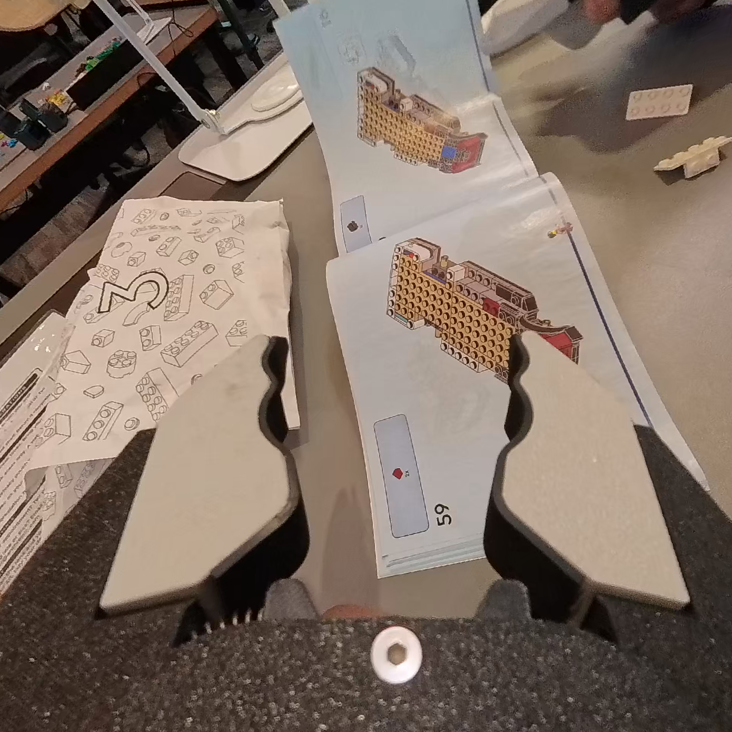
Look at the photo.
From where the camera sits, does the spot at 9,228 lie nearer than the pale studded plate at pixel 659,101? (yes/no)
No
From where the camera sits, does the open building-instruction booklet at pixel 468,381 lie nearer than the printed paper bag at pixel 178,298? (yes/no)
Yes
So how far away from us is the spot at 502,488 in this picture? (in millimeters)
About 73 mm
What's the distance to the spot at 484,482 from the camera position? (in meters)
About 0.177 m
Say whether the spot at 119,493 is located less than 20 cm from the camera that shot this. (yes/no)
Yes
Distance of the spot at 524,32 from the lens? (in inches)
About 9.5 in
